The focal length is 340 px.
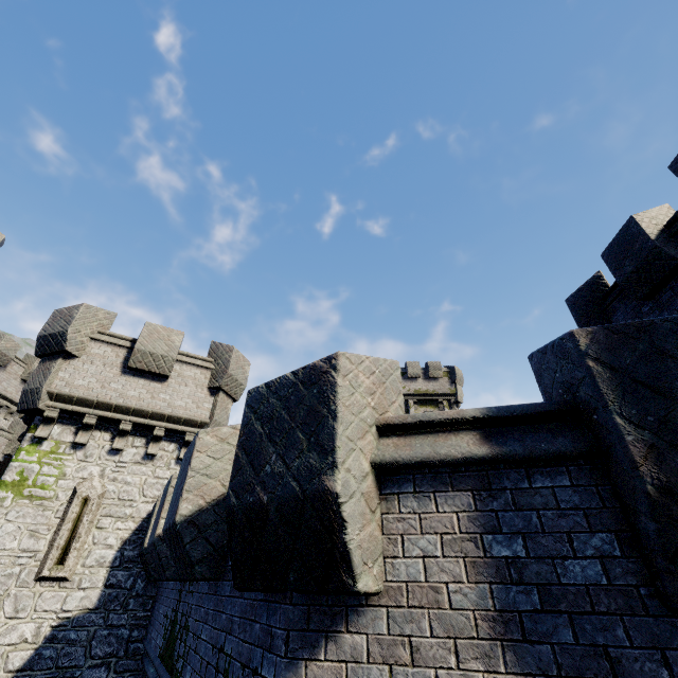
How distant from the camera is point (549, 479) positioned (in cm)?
262

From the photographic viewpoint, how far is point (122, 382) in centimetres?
1141

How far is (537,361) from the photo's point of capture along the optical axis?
12.1ft

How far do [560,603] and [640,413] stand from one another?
1.37m

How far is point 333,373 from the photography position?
3102mm

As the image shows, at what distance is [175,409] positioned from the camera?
465 inches

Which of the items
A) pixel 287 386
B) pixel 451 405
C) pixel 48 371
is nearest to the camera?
pixel 287 386

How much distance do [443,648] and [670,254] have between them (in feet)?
32.2

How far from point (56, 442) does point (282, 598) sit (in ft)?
36.1

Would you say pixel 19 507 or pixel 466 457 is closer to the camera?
pixel 466 457

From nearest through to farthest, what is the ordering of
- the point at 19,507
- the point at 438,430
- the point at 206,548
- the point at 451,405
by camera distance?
1. the point at 438,430
2. the point at 206,548
3. the point at 19,507
4. the point at 451,405

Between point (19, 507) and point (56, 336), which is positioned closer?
point (19, 507)

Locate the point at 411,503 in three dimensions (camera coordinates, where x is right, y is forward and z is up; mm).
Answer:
(594, 2775, -1349)

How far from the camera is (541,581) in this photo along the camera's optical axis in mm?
2299

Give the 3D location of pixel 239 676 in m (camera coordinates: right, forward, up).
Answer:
(-0.87, 2.97, -2.95)

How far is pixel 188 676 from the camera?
435cm

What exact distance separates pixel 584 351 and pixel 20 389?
114 feet

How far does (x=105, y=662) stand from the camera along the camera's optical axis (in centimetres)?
843

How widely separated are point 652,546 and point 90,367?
1363 cm

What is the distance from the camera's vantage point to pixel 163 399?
11773 millimetres

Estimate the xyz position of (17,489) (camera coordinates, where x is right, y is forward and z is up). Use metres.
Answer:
(-8.77, 9.24, -4.12)

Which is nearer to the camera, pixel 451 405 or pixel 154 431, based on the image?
pixel 154 431

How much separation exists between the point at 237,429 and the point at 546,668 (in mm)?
4469
